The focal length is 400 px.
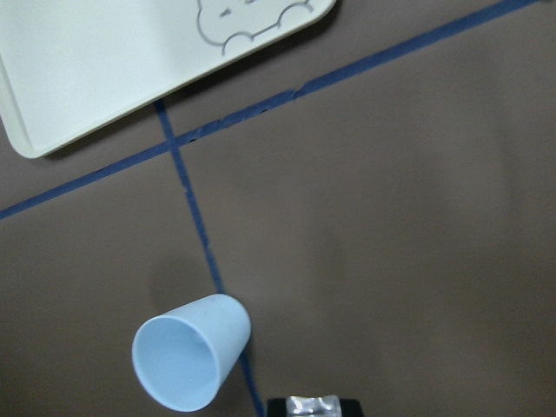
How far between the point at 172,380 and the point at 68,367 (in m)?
0.20

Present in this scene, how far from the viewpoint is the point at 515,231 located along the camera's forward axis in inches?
11.45

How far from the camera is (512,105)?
0.28 m

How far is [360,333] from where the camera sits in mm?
339

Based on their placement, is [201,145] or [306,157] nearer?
[306,157]

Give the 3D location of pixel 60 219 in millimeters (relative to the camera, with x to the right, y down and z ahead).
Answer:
(-237, 13, 435)

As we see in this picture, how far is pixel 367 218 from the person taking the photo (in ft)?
1.07

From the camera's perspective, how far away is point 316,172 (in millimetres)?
335

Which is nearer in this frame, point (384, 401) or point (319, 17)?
point (319, 17)

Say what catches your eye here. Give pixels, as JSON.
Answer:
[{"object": "small clear ice cube", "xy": [314, 403]}]

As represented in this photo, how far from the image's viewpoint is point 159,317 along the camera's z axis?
308 mm

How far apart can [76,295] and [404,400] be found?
35.0 centimetres

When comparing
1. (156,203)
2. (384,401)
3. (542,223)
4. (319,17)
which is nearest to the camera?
(542,223)

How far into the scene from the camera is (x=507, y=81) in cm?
28.1

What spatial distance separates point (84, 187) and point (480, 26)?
1.265 feet

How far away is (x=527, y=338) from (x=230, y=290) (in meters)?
0.24

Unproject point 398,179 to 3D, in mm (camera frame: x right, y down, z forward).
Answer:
(93, -22, 314)

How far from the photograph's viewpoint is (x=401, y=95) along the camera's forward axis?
12.03 inches
